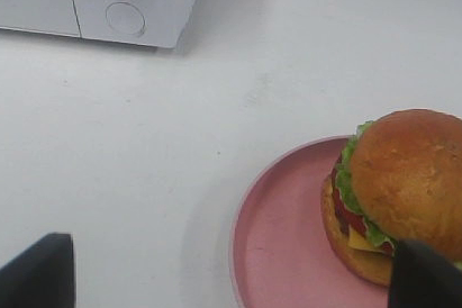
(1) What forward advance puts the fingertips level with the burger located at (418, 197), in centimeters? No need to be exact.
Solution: 17
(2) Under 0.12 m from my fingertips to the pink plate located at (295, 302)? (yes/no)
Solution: No
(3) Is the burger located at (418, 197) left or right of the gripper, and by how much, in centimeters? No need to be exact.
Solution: right 10
